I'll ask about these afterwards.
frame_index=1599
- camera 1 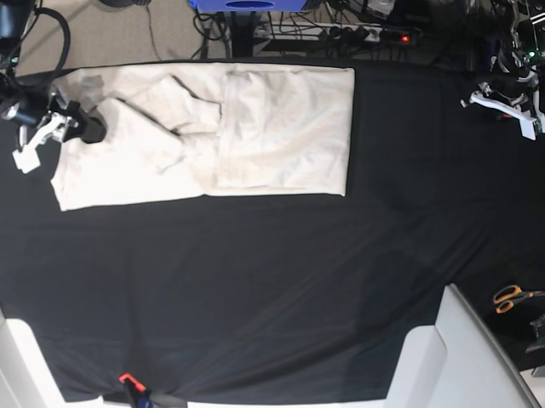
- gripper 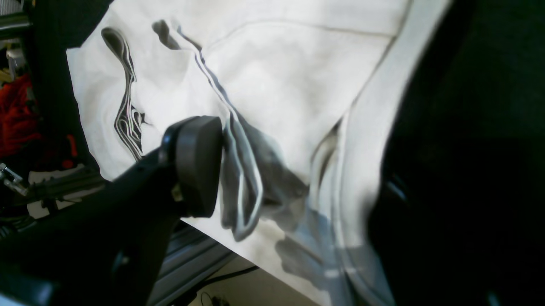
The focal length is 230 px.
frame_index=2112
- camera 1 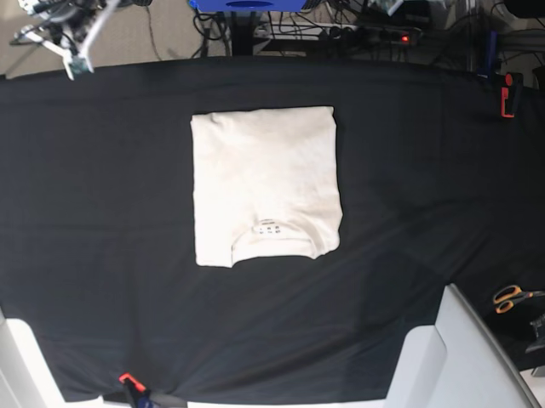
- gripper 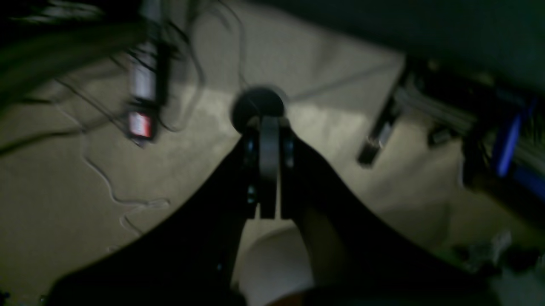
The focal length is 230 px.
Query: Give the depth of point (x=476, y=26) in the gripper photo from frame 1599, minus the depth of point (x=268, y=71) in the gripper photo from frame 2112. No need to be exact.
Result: -10 centimeters
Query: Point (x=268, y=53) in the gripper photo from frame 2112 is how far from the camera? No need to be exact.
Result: 15 centimeters
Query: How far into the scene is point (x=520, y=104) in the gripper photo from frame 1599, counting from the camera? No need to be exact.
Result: 6 centimeters
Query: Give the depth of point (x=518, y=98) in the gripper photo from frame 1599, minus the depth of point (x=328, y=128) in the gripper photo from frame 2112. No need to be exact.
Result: -13 centimeters
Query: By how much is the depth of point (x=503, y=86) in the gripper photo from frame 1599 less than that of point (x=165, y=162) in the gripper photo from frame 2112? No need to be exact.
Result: 12 centimeters
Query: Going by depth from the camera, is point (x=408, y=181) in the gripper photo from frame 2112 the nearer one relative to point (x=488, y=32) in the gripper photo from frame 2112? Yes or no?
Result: no
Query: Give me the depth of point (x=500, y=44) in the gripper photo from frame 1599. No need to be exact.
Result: 6 centimeters
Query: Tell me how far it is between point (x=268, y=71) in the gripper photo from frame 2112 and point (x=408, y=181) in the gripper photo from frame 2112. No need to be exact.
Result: 18 centimeters
